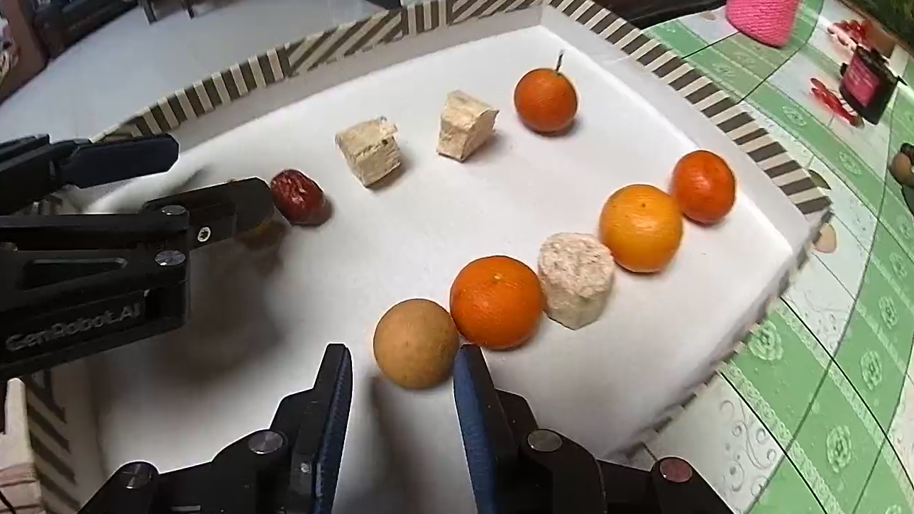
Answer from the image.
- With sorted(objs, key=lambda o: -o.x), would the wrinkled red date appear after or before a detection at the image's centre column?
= after
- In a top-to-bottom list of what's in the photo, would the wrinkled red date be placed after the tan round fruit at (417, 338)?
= no
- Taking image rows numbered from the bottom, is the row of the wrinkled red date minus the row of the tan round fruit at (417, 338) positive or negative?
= positive
